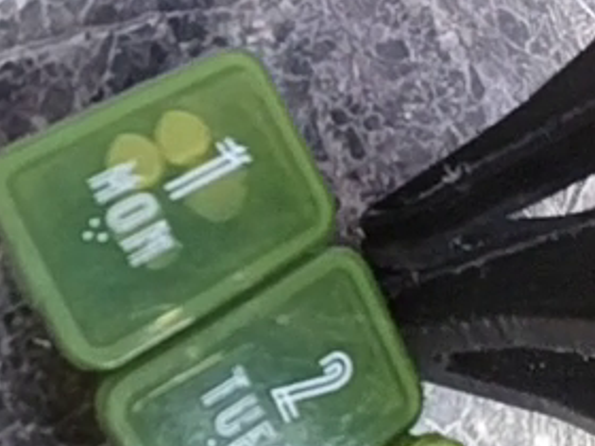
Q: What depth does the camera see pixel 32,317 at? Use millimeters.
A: 98 millimetres
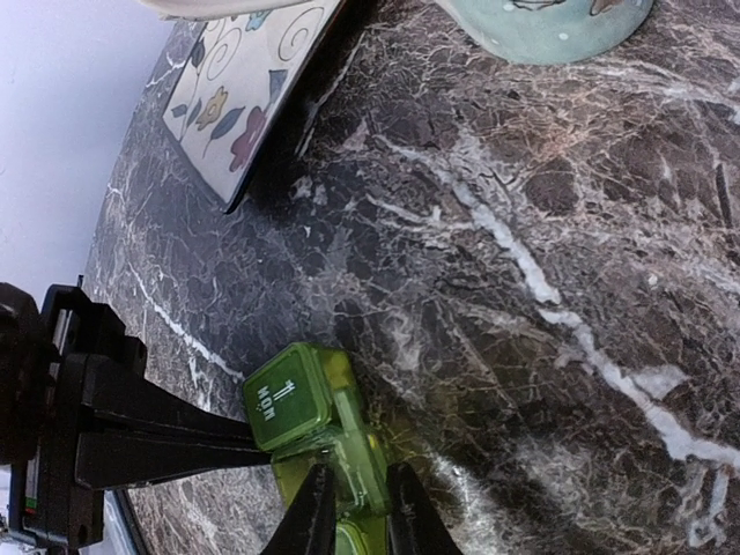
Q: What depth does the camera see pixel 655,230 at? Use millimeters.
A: 80 millimetres
